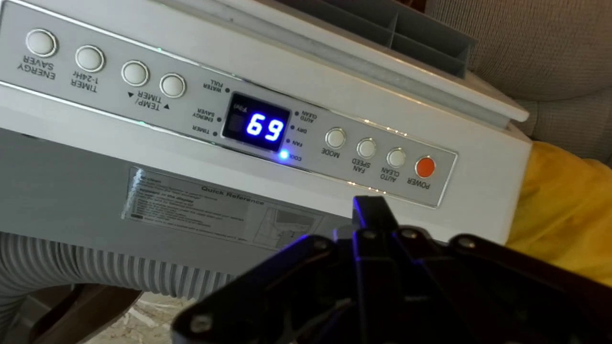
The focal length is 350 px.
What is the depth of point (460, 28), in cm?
56.8
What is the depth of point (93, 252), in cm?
49.8
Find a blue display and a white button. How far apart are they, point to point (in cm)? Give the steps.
Blue display: pixel (256, 121), depth ≈ 24.2 cm
White button: pixel (41, 42), depth ≈ 20.4 cm
Offset across the image ≈ 12.6 cm
Depth offset = 24.2 - 20.4 = 3.8 cm
Distance = sqrt(offset across the image^2 + depth offset^2) = sqrt(12.6^2 + 3.8^2) = 13.2 cm
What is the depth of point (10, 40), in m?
0.201
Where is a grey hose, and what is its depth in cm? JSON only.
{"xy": [41, 263], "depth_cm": 50.3}
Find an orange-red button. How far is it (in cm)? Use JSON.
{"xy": [426, 164], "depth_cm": 27.6}
